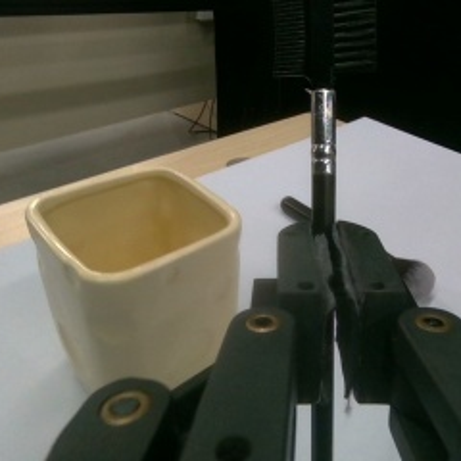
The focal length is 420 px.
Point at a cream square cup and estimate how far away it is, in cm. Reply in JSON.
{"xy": [135, 231], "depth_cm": 24.5}
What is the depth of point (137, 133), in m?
1.855
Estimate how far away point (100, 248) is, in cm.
23.4
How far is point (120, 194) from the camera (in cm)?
22.8
